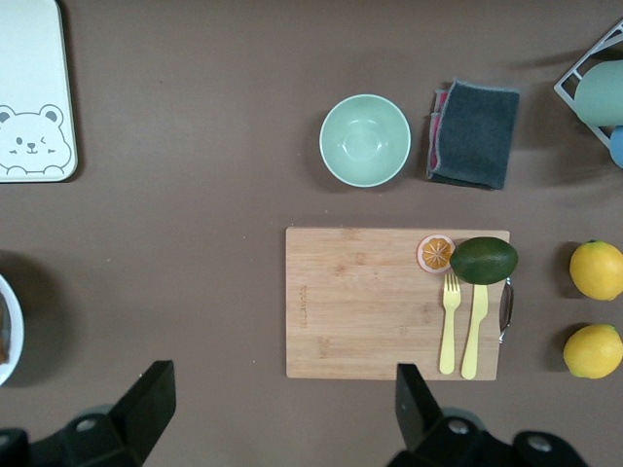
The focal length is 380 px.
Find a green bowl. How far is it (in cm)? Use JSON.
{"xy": [364, 133], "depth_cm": 53.5}
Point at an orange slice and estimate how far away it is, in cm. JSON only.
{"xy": [435, 248], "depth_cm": 55.1}
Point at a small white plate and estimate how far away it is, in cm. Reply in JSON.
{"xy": [12, 331], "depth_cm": 56.1}
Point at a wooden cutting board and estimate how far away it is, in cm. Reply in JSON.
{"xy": [364, 308], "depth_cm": 57.3}
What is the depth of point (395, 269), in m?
0.561
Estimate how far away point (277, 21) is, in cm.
52.7
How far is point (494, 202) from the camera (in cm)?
55.8
